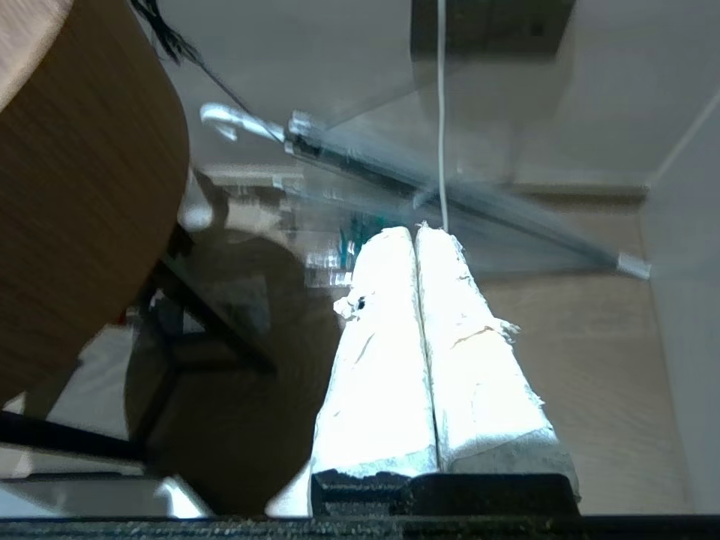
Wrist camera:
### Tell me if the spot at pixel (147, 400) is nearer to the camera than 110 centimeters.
Yes

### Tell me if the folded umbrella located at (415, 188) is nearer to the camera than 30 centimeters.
No

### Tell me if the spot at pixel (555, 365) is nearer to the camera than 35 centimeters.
No

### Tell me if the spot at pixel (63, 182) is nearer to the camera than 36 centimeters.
Yes

